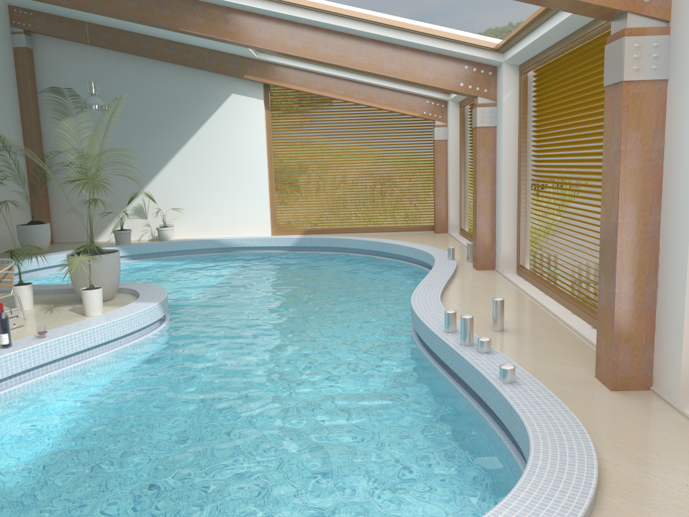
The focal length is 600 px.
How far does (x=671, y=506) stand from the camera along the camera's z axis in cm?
292

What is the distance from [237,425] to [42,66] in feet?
42.2

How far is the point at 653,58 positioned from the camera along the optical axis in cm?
399

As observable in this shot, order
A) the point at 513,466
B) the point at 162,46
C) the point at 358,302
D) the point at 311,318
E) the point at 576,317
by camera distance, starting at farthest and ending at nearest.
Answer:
the point at 162,46
the point at 358,302
the point at 311,318
the point at 576,317
the point at 513,466

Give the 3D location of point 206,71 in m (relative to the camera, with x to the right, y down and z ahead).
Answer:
(-3.27, -4.41, 14.09)

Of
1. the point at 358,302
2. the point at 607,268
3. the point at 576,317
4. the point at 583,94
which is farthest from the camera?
the point at 358,302

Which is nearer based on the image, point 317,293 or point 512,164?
point 512,164

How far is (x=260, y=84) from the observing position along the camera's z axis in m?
14.1

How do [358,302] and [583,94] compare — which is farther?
[358,302]

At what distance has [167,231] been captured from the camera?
14.1 metres

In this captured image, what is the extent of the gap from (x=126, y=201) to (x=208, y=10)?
23.2 feet

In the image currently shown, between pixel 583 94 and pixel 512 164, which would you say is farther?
pixel 512 164

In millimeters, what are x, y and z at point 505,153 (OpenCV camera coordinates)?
(2339, -1529, 8662)

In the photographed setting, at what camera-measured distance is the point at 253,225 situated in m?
14.6

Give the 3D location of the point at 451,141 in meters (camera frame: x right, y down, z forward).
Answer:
(2.44, -2.66, 13.58)

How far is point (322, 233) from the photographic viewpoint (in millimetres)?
14789

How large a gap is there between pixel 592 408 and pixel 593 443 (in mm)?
719

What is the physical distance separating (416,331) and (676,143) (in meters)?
3.30

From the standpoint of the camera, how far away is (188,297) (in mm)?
9224

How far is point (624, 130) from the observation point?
160 inches

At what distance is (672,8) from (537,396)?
108 inches

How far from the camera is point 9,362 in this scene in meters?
5.49

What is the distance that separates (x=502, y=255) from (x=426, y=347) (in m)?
3.07
